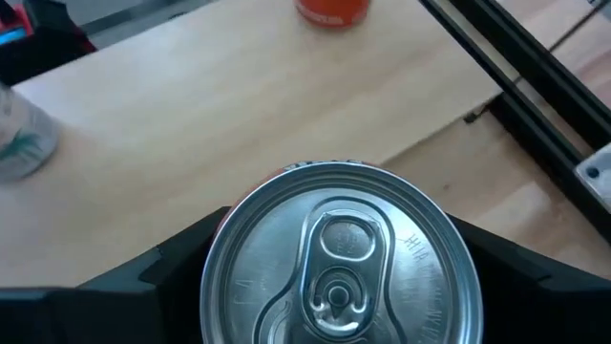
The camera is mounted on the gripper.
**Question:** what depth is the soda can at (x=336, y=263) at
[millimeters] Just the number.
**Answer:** 73

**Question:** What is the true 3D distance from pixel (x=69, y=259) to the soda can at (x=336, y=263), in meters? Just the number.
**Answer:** 0.202

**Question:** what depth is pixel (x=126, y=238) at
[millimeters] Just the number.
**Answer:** 200

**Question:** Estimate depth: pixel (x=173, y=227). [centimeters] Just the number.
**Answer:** 20.3

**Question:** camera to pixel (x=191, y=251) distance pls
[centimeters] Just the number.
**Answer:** 7.2

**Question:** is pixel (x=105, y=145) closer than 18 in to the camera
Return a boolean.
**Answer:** true

